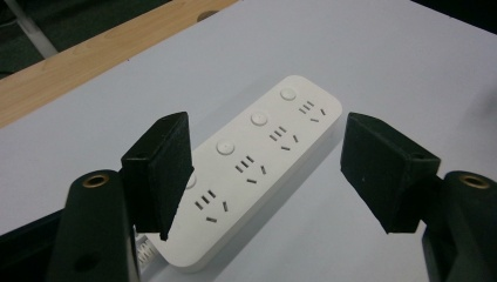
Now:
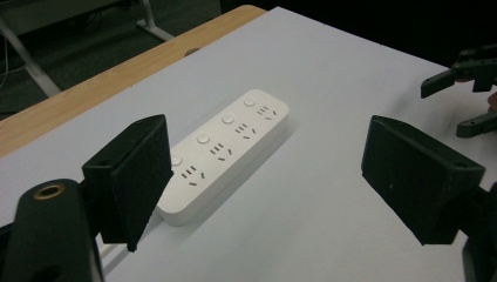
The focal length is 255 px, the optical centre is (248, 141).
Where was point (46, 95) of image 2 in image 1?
[41, 56]
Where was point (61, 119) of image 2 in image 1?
[37, 100]
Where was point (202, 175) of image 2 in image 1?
[224, 206]
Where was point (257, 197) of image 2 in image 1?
[297, 234]
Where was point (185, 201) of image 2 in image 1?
[201, 248]
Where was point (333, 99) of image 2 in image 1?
[393, 91]
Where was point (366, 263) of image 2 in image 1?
out of view
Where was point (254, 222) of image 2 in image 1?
[295, 273]
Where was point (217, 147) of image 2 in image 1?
[245, 162]
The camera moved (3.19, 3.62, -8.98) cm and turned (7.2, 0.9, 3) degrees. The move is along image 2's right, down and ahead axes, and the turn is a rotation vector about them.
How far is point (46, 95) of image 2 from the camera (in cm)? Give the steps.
In image 1: (41, 56)
Lens distortion: small
With the camera's turn undone = (41, 56) rotated by (-7.2, -0.9, -3) degrees = (37, 100)
Shift in x = 37 - 46 = -9 px, too small to triangulate
Depth ~ 135.5 cm
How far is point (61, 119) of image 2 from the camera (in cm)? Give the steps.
In image 1: (37, 100)
Lens distortion: small
With the camera's turn undone = (37, 100) rotated by (-7.2, -0.9, -3) degrees = (31, 143)
Shift in x = 31 - 61 = -30 px
Pixels from centre = 31 - 248 = -217 px
Depth = (focal length * move right - pixels from centre * move ahead) / shift = (255 * 3.19 - (-217) * (-8.98)) / (-30) = (813.45 - 1948.66) / (-30) = -1135.21 / (-30) = 37.8 cm
